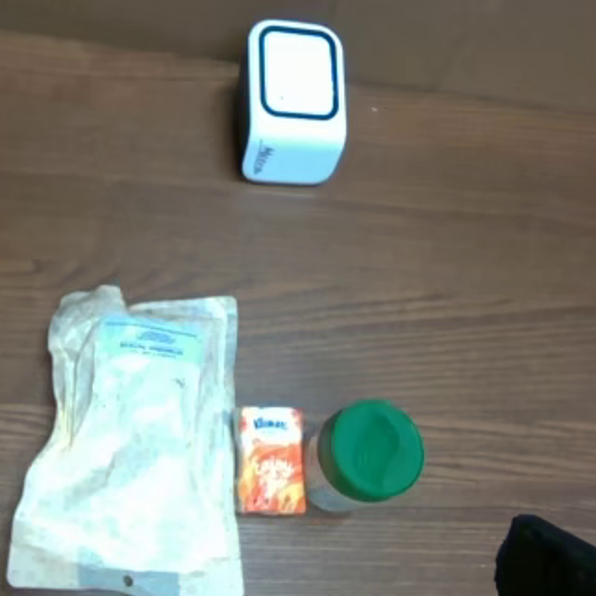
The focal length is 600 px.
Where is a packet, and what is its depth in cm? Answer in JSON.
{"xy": [269, 424], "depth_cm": 44.1}
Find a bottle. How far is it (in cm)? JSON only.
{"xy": [363, 454], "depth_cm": 39.2}
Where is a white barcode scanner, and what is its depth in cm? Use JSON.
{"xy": [293, 67], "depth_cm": 52.7}
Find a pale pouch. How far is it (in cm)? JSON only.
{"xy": [124, 526], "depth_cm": 40.3}
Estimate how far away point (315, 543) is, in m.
0.448
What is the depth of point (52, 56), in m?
0.582
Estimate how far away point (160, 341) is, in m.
0.442
